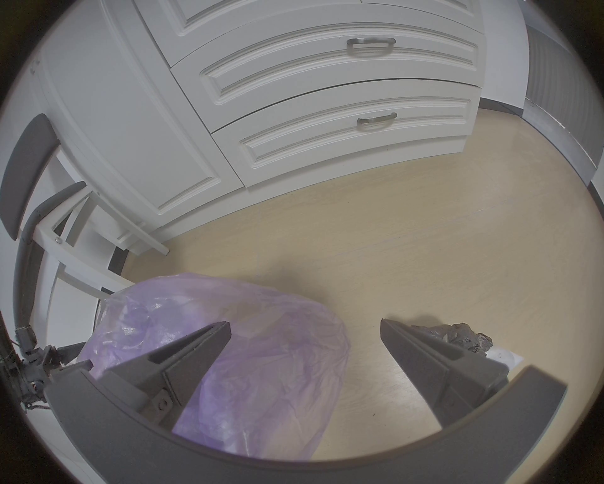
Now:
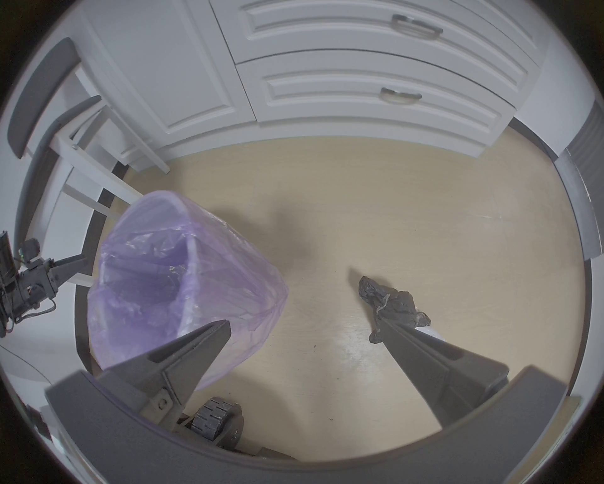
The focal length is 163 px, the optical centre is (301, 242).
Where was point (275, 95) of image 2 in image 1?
[257, 157]
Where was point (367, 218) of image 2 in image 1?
[388, 256]
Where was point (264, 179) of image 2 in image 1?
[266, 244]
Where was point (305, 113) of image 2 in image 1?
[291, 167]
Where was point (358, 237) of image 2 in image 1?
[386, 279]
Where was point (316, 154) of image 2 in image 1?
[313, 204]
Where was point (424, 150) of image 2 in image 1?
[414, 165]
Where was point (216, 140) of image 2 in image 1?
[209, 213]
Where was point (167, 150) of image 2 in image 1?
[162, 231]
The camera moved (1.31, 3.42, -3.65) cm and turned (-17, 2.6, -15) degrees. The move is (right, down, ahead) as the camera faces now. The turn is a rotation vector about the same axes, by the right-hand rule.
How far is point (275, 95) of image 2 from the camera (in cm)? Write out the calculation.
Same point in image 1: (257, 157)
Lens distortion: too large to triangulate
Depth by eye ≈ 33.7 cm
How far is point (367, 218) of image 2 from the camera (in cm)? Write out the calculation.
Same point in image 1: (388, 256)
Lens distortion: too large to triangulate
Depth by eye ≈ 37.1 cm
